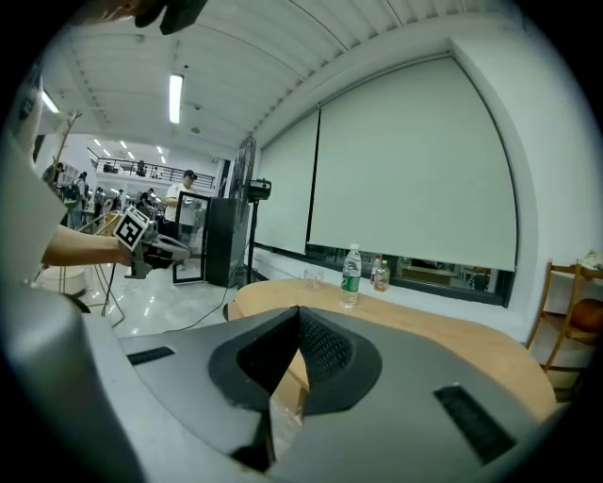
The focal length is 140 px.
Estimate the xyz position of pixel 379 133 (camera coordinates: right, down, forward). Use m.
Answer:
(0.673, -0.929, 0.988)

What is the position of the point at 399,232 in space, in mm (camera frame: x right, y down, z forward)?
(683, -51, 895)

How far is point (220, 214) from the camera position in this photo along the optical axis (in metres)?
1.495

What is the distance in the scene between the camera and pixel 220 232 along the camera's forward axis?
1498mm

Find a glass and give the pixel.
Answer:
(311, 279)

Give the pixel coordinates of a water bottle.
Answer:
[351, 275]

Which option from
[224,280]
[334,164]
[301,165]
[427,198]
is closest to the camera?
[427,198]

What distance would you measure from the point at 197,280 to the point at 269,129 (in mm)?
2704

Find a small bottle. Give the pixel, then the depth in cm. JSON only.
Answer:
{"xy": [380, 275], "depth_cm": 83.2}

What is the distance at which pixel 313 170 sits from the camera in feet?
5.155

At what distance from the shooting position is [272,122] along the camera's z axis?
2.011m

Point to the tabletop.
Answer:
[442,334]

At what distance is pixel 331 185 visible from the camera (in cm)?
137.2

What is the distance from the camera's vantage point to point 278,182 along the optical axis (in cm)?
212.0

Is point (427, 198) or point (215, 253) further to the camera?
point (215, 253)

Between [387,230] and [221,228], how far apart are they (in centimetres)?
163.5

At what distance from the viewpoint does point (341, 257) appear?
1.400 metres

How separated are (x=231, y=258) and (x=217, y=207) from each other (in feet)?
2.023

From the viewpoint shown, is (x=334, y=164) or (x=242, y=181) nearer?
(x=242, y=181)

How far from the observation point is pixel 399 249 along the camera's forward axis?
0.884 meters

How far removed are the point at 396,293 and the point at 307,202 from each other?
1.247 metres
